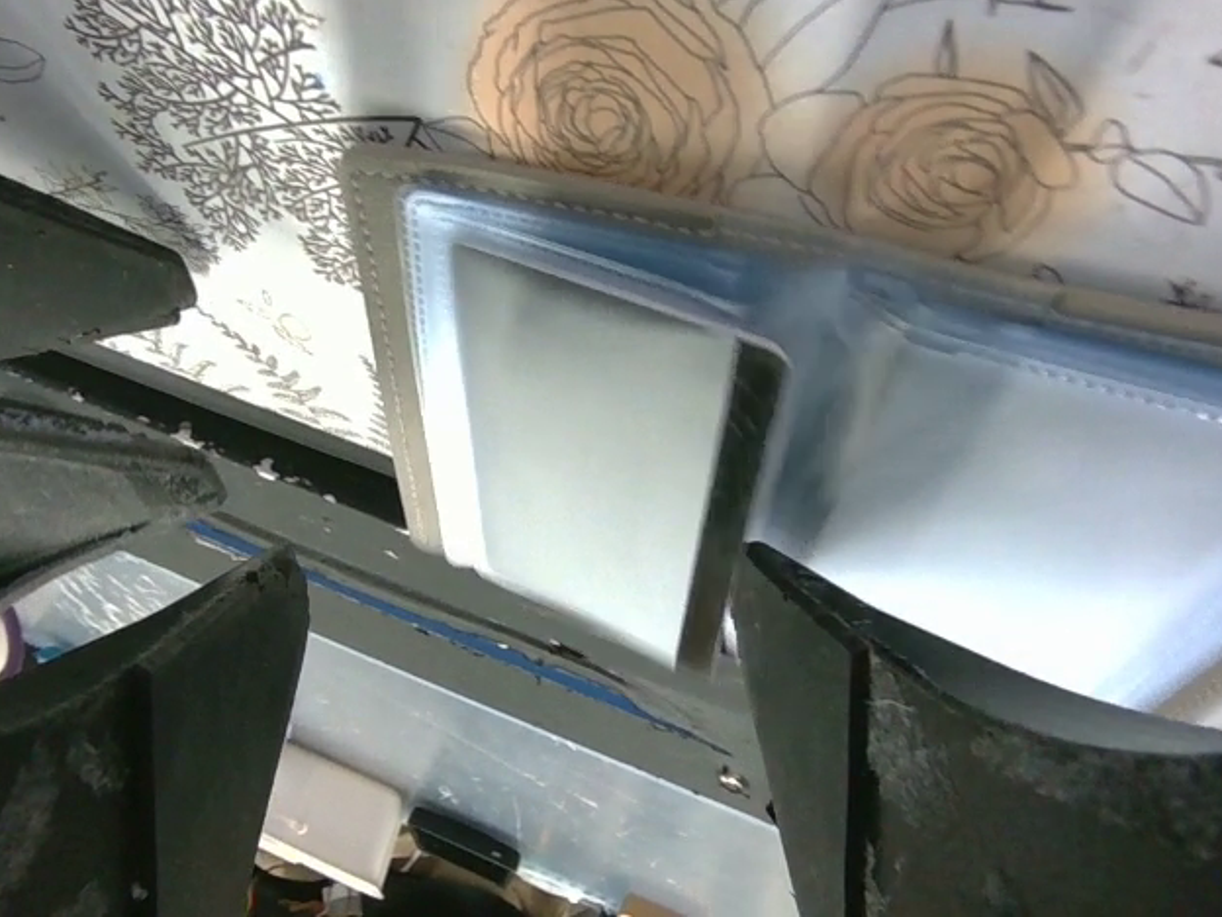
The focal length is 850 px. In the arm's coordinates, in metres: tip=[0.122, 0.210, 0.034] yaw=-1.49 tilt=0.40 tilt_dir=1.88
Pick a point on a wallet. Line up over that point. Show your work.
Wallet: pixel (690, 379)
Where the gripper would land: (566, 458)
Offset right in the picture ≈ 0.019 m
Offset up in the picture ≈ 0.030 m
Picture right, in the arm's axes = (cos(yaw), sin(yaw)) = (cos(-1.49), sin(-1.49)) = (0.081, -0.997)
Picture up, in the arm's axes = (-sin(yaw), cos(yaw)) = (0.997, 0.081)
Move = offset right · picture right + offset up · picture up = 0.019 · (0.081, -0.997) + 0.030 · (0.997, 0.081) = (0.031, -0.017) m
New position = tip + move = (0.122, 0.210) + (0.031, -0.017) = (0.153, 0.193) m
Length of the move = √(0.031² + (-0.017)²) = 0.035 m
Lined up already (within 0.02 m)? 0.035 ≥ 0.02, so no
